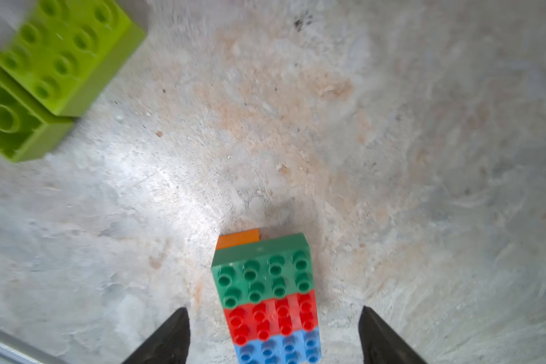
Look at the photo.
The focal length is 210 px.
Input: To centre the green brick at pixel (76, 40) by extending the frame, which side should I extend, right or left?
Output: left
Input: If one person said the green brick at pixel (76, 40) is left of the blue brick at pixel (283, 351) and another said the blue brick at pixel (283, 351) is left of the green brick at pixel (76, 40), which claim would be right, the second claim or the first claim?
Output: the first claim
